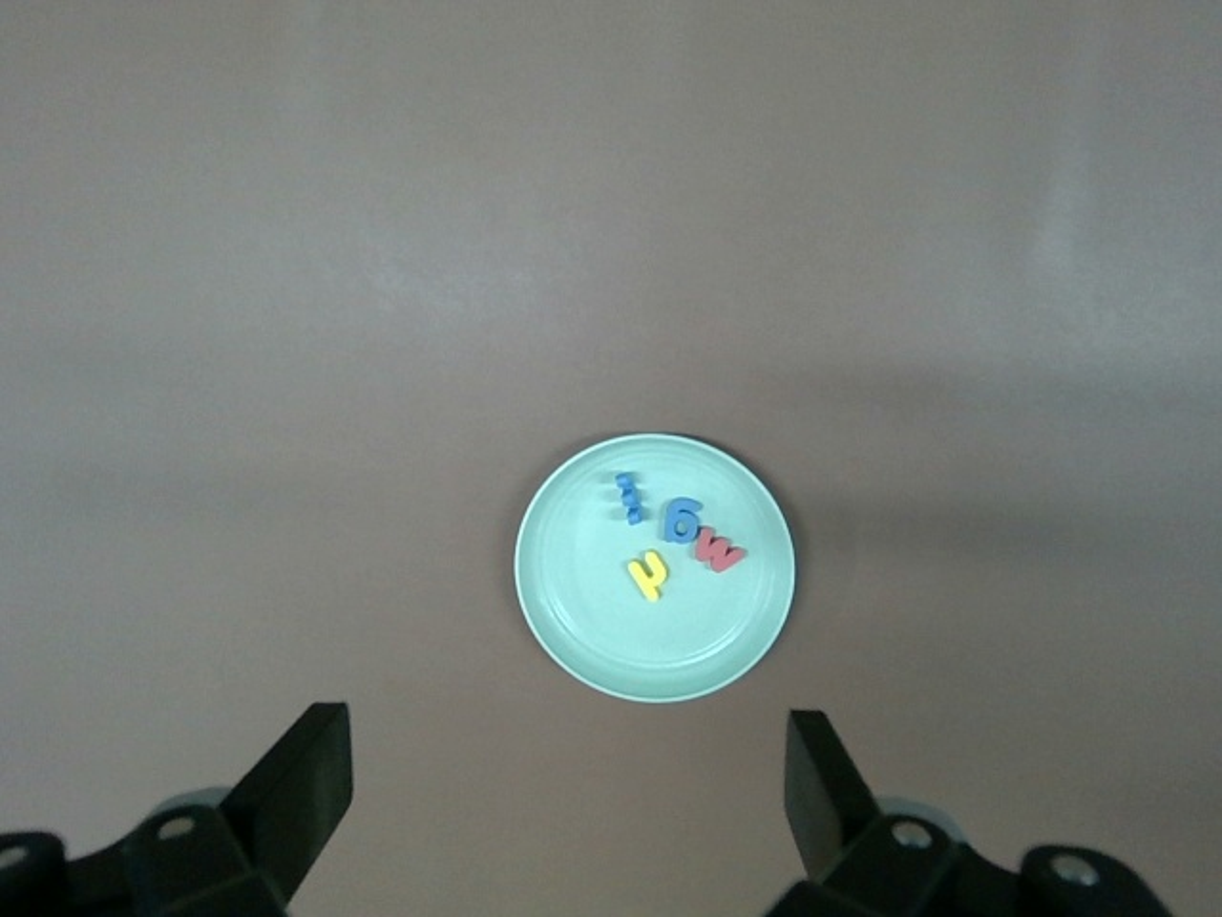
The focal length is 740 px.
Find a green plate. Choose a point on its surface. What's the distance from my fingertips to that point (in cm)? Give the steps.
Where the fingertips would meet: pixel (570, 746), depth ≈ 16.4 cm
Green plate: pixel (676, 648), depth ≈ 55.8 cm
Ahead = object depth - fingertip depth = 55.8 - 16.4 = 39.4 cm
Right of the fingertips ≈ 5.5 cm
Down from the fingertips ≈ 7.5 cm
Distance = √(ahead² + right² + down²) = √(39.4² + 5.5² + 7.5²) = 40.5 cm
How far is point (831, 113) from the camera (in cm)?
48.9
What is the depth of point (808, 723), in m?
0.141
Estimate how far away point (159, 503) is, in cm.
57.6
